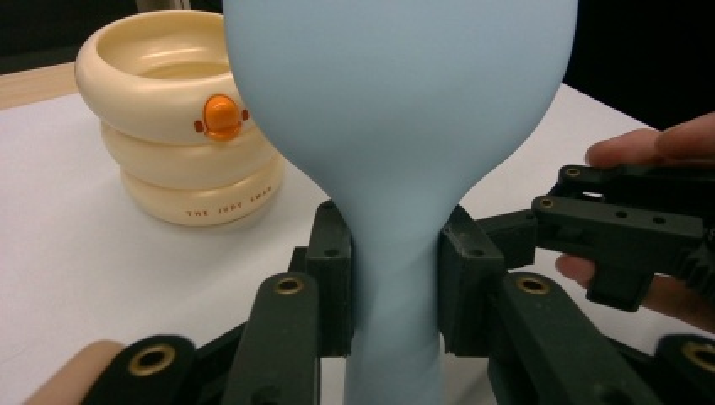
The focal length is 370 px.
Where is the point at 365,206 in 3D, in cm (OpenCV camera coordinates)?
(0.2, 0.1, 8.2)

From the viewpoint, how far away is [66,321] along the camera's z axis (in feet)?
0.608

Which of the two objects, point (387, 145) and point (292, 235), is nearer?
point (387, 145)

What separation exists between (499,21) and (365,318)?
0.220 ft

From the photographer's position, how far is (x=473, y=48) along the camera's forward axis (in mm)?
66

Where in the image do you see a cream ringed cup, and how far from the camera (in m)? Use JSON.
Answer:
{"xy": [169, 134], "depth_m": 0.174}

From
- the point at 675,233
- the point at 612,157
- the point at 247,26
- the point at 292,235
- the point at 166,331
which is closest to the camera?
the point at 247,26

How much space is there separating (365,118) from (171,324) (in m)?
0.176

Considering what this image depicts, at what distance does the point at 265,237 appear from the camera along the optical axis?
23.8 cm

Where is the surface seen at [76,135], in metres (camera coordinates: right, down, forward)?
(-0.214, -0.051, 0.277)

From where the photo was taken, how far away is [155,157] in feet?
0.615

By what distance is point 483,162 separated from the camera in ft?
0.263

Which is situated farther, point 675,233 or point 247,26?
point 675,233

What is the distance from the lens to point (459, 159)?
0.252 feet

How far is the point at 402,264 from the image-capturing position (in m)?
0.084

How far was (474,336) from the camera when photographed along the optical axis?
3.03 inches

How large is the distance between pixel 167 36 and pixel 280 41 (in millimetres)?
200

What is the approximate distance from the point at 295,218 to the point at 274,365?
8.01 inches
